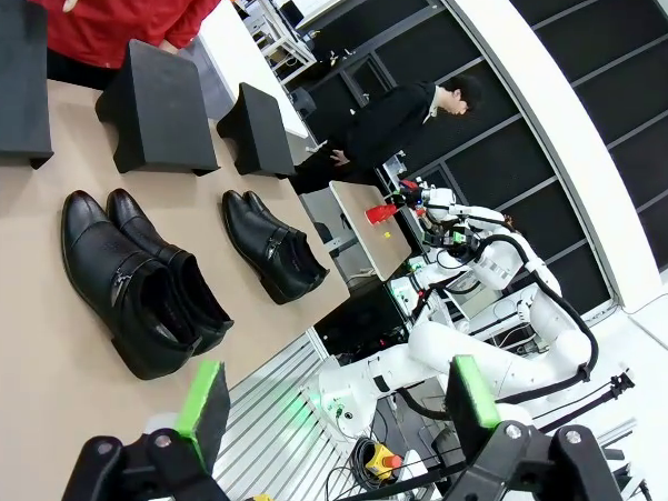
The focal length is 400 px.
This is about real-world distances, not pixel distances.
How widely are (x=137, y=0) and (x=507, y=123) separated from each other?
4.13 m

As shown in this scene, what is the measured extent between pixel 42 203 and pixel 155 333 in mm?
237

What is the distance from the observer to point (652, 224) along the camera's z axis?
332.6 centimetres

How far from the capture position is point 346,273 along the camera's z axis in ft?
6.90

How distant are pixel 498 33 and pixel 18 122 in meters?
4.45

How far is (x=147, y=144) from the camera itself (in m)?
0.59

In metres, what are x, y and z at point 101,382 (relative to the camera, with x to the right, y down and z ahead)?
(-0.273, 0.154, 0.402)

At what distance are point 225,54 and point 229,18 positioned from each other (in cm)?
49.1

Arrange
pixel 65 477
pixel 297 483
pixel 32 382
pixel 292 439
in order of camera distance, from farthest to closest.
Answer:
1. pixel 292 439
2. pixel 297 483
3. pixel 32 382
4. pixel 65 477

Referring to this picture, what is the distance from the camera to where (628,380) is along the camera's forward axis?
0.51 metres

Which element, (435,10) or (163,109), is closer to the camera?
(163,109)

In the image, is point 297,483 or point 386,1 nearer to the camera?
point 297,483

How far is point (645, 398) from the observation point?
2155 mm

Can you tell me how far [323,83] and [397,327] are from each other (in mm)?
3671

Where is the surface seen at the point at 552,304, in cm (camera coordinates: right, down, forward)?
(52.0, 12.8, 85.6)

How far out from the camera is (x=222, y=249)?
2.527ft

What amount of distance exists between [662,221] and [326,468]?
4335 mm

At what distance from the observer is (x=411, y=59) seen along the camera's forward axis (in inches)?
168.30

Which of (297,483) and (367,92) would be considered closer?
(297,483)

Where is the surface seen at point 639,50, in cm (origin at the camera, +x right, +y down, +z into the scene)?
(328.0, -217.9, 304.5)

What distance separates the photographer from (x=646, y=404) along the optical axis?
2088 millimetres

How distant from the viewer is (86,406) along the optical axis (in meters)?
0.37

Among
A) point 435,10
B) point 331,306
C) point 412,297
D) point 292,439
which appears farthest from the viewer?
point 435,10
